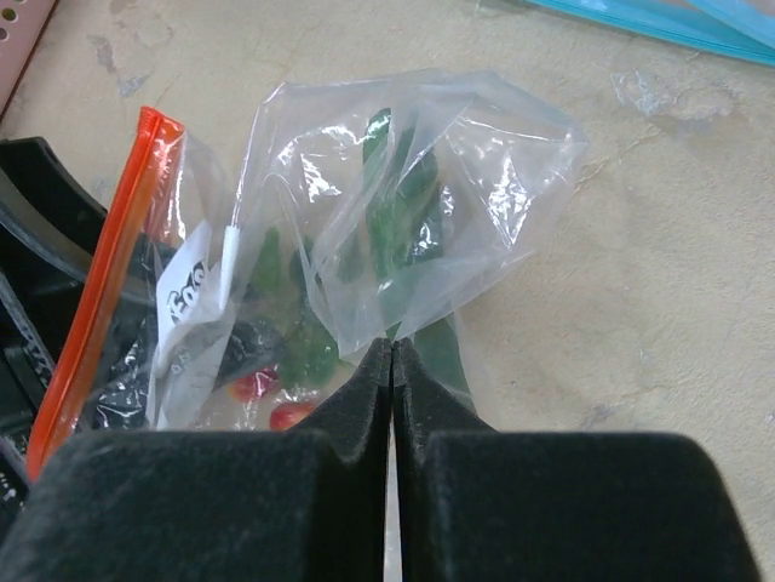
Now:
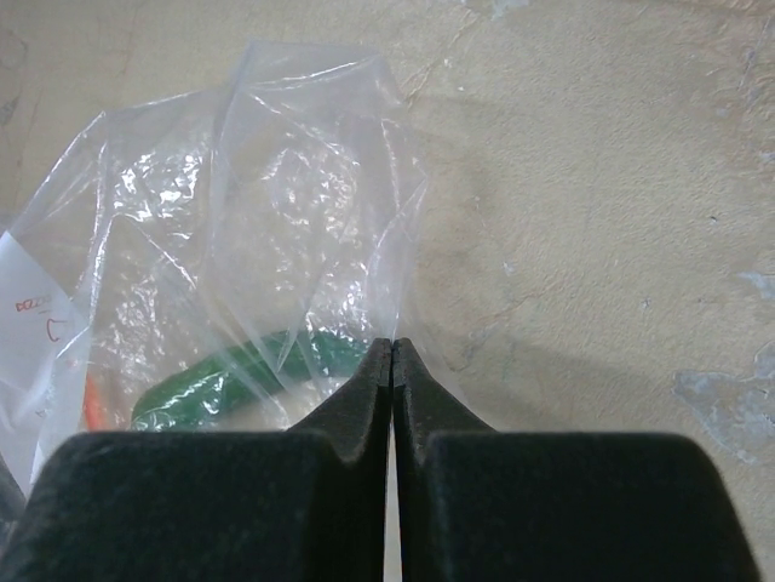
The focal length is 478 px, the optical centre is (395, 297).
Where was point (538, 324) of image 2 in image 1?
[663, 412]
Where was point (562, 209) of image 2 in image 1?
[707, 316]
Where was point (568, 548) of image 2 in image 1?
on the gripper
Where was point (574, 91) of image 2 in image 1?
[739, 218]
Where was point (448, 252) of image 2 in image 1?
[587, 329]
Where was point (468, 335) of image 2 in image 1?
[590, 407]
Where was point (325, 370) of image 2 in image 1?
hidden
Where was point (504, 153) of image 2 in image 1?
[661, 254]
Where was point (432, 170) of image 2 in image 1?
[587, 252]
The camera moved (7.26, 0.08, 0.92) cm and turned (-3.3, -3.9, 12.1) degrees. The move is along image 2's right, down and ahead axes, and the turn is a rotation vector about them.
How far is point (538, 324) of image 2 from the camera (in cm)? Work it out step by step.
In image 1: (663, 412)
Lens distortion: small
Corrected for the turn = (663, 412) rotated by (3.3, 3.9, -12.1) degrees = (721, 324)
Parallax in x = 721 − 538 = 183 px
Pixels from centre = 721 − 395 = 326 px
Depth = (focal length × move right − pixels from centre × move ahead) / parallax = (478 × 7.26 − 326 × 0.92) / 183 = (3470.28 − 299.92) / 183 = 3170.36 / 183 = 17.3 cm
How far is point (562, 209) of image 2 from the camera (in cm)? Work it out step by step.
In image 1: (707, 316)
Lens distortion: small
Corrected for the turn = (707, 316) rotated by (3.3, 3.9, -12.1) degrees = (750, 216)
Parallax in x = 750 − 562 = 188 px
Pixels from centre = 750 − 395 = 355 px
Depth = (focal length × move right − pixels from centre × move ahead) / parallax = (478 × 7.26 − 355 × 0.92) / 188 = (3470.28 − 326.6) / 188 = 3143.68 / 188 = 16.7 cm
